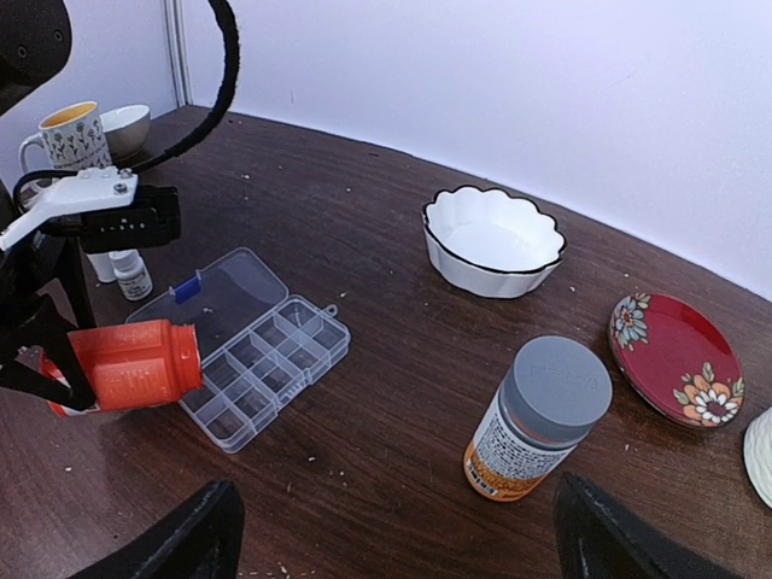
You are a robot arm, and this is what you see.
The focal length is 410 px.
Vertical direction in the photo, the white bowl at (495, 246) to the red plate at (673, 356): down.
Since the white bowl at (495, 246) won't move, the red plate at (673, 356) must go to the left in the image to meet it.
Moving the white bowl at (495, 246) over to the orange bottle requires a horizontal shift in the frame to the left.
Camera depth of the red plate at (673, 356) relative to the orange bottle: farther.
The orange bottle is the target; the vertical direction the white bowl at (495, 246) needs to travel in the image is down.
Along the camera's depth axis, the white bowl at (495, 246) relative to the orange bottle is farther.
